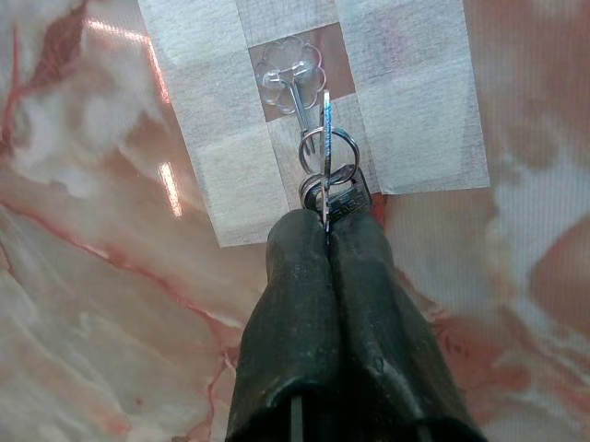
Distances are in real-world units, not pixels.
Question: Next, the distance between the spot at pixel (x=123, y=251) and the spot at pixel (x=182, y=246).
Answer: 3.3 cm.

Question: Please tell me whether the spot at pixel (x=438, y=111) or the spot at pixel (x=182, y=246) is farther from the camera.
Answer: The spot at pixel (x=182, y=246).

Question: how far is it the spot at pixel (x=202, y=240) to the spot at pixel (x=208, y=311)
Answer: 3.7 cm.

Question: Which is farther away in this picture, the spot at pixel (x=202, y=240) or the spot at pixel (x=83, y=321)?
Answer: The spot at pixel (x=83, y=321).

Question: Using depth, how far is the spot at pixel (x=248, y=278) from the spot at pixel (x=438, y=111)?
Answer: 9.9 cm.

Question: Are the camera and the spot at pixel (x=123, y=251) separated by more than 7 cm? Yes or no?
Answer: Yes.

